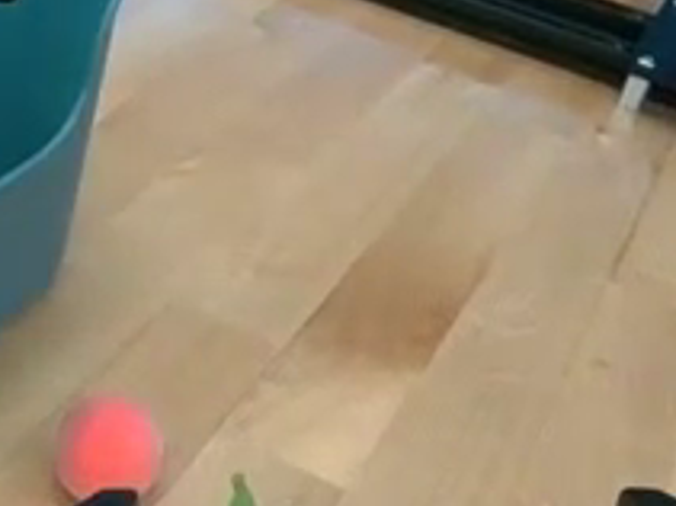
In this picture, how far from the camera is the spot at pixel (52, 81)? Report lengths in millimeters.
375
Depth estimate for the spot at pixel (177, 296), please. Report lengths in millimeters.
390
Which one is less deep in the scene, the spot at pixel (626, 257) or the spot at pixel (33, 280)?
spot at pixel (33, 280)
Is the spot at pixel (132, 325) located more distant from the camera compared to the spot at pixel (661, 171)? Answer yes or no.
No
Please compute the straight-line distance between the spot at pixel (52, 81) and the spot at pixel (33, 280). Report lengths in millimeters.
74
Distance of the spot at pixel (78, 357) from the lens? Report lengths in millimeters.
353
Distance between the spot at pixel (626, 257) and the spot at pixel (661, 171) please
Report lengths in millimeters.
90
